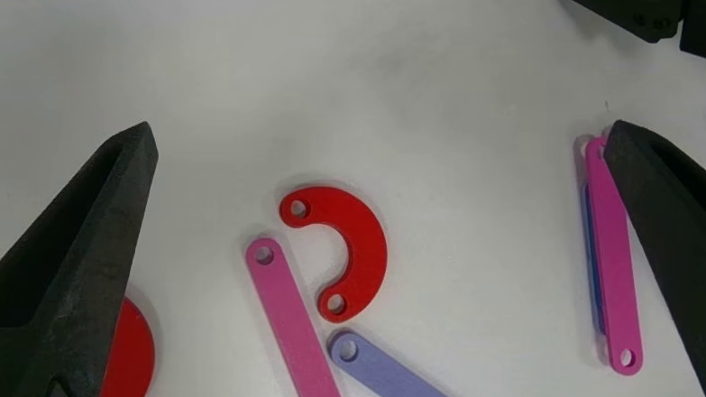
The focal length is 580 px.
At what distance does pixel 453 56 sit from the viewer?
0.324 meters

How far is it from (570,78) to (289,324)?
21.4cm

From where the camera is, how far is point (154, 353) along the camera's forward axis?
0.889ft

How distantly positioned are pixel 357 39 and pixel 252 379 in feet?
0.598

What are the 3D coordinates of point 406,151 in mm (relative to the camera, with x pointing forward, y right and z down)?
(313, 28, -26)

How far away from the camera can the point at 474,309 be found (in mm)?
315

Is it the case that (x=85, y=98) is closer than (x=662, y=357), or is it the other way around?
(x=85, y=98)

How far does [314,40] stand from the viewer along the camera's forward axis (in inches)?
12.01

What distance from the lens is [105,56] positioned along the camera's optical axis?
0.914ft

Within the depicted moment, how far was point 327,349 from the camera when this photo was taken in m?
0.294

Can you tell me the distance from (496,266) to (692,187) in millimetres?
221

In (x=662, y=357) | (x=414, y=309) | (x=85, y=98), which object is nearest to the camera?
(x=85, y=98)

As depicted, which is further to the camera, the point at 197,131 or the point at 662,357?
the point at 662,357

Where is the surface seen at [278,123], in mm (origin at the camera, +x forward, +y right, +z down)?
(297, -38, -39)

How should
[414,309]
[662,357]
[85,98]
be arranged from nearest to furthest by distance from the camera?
[85,98], [414,309], [662,357]

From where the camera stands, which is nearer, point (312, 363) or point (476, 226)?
point (312, 363)

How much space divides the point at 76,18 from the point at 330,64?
0.422 ft

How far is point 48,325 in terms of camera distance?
0.245 ft

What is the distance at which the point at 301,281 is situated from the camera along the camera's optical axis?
0.294 meters

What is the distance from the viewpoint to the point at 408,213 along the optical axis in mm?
310

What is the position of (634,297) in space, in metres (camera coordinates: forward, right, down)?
(0.328, 0.155, 0.054)

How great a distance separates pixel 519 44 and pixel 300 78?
13.2 centimetres

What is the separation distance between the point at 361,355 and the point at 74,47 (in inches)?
8.14
